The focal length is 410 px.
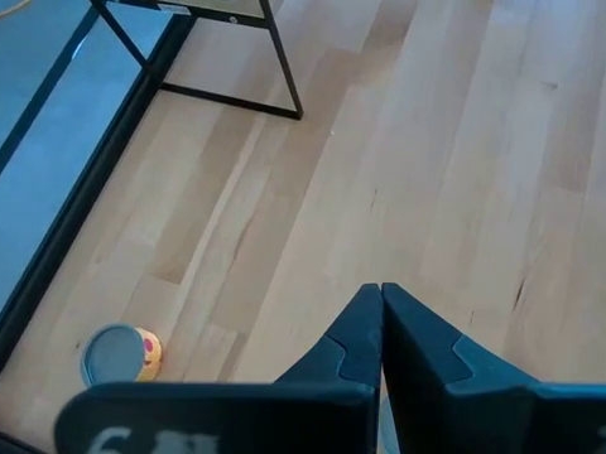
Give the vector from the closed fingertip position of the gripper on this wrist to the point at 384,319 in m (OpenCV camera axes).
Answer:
(-0.003, -0.001, -0.025)

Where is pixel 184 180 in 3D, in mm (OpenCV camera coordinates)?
(-137, -54, 494)

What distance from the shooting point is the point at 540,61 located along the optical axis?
18.12 inches

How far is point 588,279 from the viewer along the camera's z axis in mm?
369

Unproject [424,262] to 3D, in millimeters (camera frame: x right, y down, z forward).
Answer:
(124, 36, 406)

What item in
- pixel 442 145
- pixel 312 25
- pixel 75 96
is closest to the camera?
pixel 442 145

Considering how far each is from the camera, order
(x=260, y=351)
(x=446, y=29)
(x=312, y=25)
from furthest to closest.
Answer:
(x=312, y=25) > (x=446, y=29) > (x=260, y=351)

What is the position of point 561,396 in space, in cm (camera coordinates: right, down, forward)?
(2.2, 1.4, 3.3)

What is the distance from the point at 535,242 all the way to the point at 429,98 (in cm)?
20.3

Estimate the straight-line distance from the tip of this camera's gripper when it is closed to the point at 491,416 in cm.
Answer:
6.6

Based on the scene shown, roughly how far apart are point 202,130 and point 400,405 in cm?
48.3

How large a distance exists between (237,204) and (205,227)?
0.044 m

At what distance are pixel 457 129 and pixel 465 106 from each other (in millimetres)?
32

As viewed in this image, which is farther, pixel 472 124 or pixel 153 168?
pixel 153 168

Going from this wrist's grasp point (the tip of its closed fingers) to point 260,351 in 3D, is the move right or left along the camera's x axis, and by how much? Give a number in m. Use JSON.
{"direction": "left", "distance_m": 0.061}

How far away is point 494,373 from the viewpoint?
0.059 m

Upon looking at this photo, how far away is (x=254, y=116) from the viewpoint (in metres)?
0.508

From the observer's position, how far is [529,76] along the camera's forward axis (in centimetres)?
45.6

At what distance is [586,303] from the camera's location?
0.362m

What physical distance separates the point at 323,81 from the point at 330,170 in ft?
0.411

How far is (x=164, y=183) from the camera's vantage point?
49.8 centimetres

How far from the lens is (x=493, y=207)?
0.411m

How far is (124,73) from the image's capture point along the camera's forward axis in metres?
1.780

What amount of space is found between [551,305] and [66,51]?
213.0 cm

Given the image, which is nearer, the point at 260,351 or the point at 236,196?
the point at 260,351

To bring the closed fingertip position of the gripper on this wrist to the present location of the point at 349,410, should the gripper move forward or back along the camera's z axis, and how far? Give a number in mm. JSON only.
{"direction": "back", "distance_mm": 73}

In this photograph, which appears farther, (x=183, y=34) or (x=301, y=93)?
(x=183, y=34)
